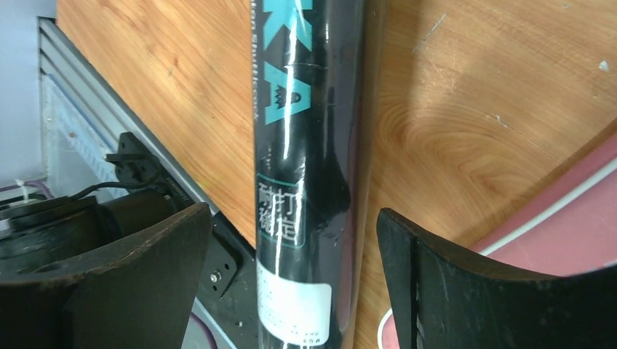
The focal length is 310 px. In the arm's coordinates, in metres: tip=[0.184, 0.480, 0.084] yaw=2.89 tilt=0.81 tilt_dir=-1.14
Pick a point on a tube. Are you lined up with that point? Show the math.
Tube: pixel (316, 50)
Where the gripper would land if lowered vertically: (293, 210)
Error right in the picture ~ 0.013 m
Error up in the picture ~ 0.070 m
Picture right, in the arm's axes = (cos(yaw), sin(yaw)) = (cos(2.89), sin(2.89)) = (-0.969, 0.249)
Picture up, in the arm's axes = (-sin(yaw), cos(yaw)) = (-0.249, -0.969)
Move = error right * picture right + error up * picture up = 0.013 * (-0.969, 0.249) + 0.070 * (-0.249, -0.969) = (-0.030, -0.065) m
Target = tip + move = (0.184, 0.480) + (-0.030, -0.065) = (0.154, 0.415) m
Distance to move = sqrt((-0.030)**2 + (-0.065)**2) = 0.072 m
Lined up (within 0.02 m)? 0.072 >= 0.02, so no
